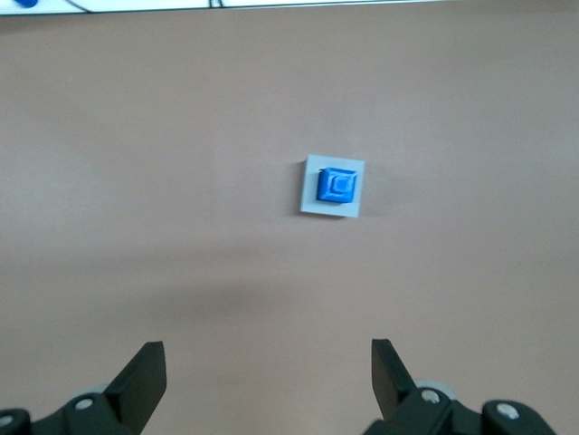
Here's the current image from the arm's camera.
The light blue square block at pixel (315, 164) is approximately 9.2 cm in width.
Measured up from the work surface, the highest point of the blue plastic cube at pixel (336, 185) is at 9.3 cm.
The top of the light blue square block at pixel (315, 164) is 7.7 cm above the work surface.
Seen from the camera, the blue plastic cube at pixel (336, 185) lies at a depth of 54.0 cm.
